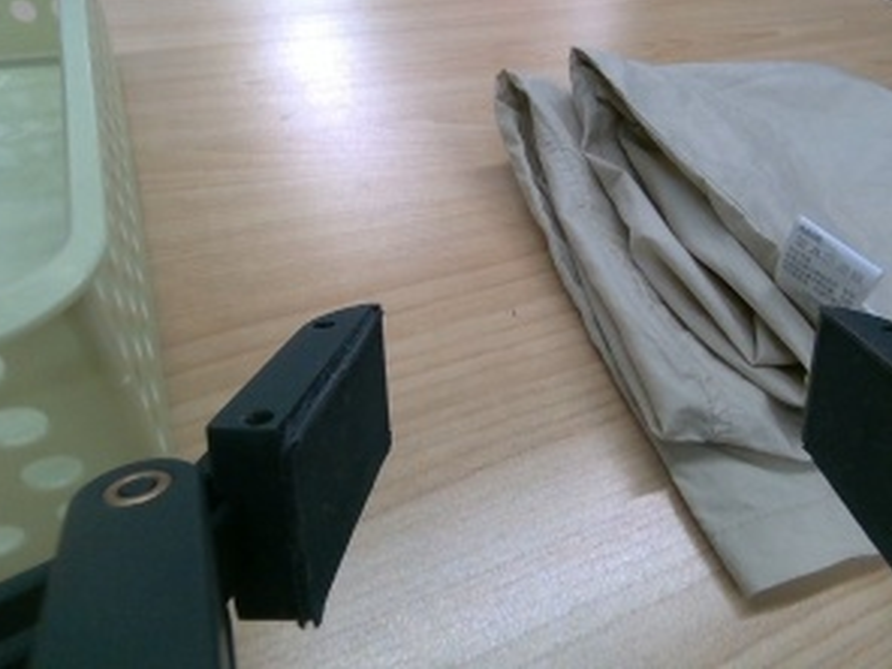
Q: If you measured from the camera, would the cloth at (676, 158) or the small white label at (827, 275) be closer?
A: The small white label
Q: How wide is the small white label at (827, 275), for grasping purposes?
A: Around 2.3 cm
Q: How far is the basket at (34, 387) from where the picture was taken?
A: Around 10.5 cm
